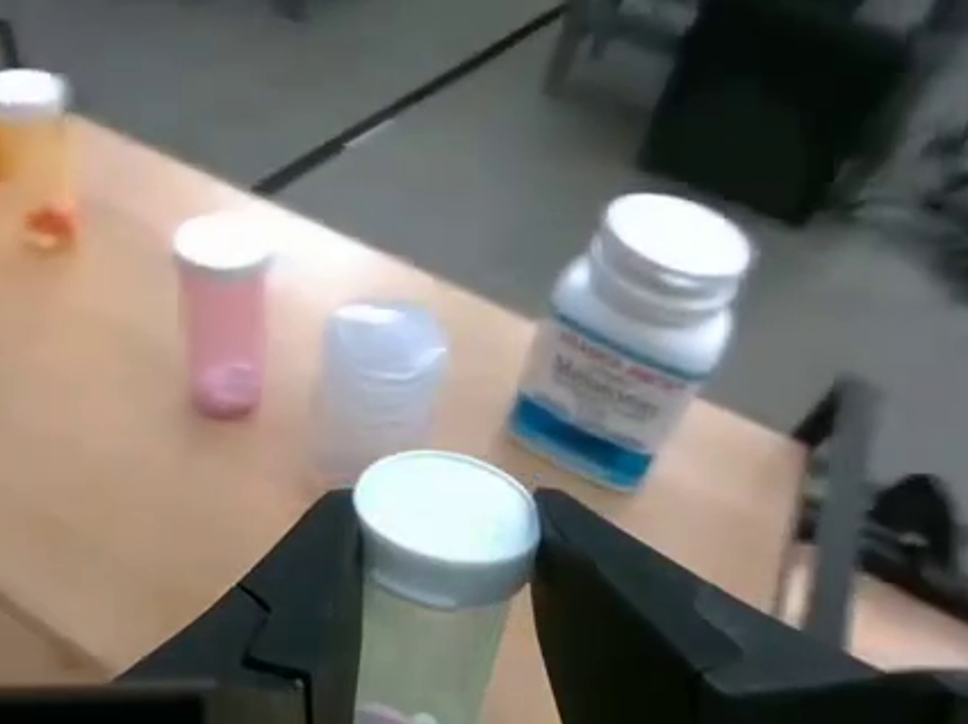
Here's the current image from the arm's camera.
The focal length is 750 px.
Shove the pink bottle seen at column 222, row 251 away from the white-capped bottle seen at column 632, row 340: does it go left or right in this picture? left
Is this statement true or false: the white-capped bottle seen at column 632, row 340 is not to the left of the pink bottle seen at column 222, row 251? true
